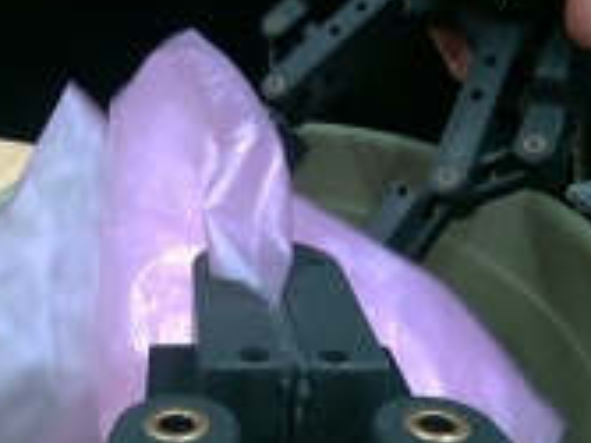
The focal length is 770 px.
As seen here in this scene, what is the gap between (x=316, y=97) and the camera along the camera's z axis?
0.816 feet

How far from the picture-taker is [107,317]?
0.125m

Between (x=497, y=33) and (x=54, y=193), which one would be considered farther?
(x=497, y=33)

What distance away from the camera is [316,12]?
0.252m

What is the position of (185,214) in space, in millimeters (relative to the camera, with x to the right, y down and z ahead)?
(-20, -1, 135)

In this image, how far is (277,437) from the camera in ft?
0.270

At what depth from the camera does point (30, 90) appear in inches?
55.71

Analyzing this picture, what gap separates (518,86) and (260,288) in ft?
0.458

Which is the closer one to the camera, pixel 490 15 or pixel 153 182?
pixel 153 182

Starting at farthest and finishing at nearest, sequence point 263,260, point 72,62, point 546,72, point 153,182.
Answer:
point 72,62
point 546,72
point 153,182
point 263,260

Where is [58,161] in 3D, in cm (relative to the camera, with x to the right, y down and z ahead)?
(-4.8, -1.2, 15.1)

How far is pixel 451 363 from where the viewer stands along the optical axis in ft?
0.479

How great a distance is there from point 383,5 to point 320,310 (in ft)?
0.531

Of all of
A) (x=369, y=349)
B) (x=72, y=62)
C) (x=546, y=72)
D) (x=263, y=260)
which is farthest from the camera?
(x=72, y=62)

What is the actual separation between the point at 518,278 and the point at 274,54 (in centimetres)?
11.2

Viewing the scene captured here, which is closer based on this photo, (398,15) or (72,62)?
(398,15)

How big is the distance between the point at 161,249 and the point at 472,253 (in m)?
0.179

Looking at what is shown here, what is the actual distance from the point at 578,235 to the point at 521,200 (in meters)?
0.024

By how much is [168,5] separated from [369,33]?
41.36 inches

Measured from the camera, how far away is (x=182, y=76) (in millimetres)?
162

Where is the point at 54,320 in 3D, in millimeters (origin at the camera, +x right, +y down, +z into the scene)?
(-40, 16, 124)

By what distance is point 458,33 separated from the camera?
0.782 ft

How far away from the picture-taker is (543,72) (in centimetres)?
20.5
